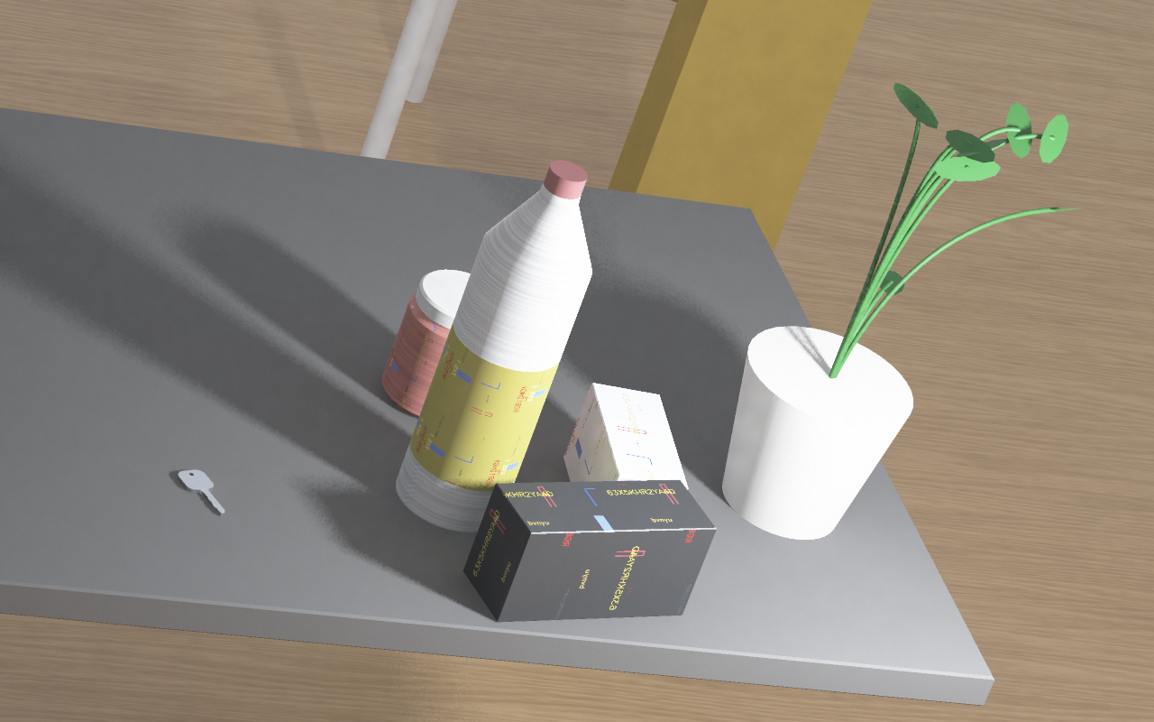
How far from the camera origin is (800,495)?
13.124 ft

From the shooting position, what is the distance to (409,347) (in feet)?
13.064

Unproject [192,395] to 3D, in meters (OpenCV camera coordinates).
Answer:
(-0.305, 0.027, 3.929)

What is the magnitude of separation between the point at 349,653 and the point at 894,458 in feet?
2.978

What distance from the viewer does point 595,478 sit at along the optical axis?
3937mm

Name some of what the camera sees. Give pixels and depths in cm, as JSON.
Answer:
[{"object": "bottle", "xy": [499, 356], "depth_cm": 380.2}, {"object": "key", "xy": [199, 486], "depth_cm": 381.7}]

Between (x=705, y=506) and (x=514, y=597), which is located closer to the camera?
(x=514, y=597)

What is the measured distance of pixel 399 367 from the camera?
3.995 meters

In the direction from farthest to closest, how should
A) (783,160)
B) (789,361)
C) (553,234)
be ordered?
(783,160)
(789,361)
(553,234)

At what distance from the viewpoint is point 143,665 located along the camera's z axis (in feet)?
15.945

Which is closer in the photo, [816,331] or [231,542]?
[231,542]

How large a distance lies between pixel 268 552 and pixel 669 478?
0.336 meters

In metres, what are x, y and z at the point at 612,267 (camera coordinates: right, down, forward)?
(0.031, -0.081, 4.313)

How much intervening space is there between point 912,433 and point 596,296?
150.1cm

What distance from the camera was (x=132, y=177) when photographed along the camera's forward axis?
4183 millimetres

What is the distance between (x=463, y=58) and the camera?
6135mm

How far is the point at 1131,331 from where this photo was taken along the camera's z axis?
6.086 metres

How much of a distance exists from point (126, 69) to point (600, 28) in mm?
741
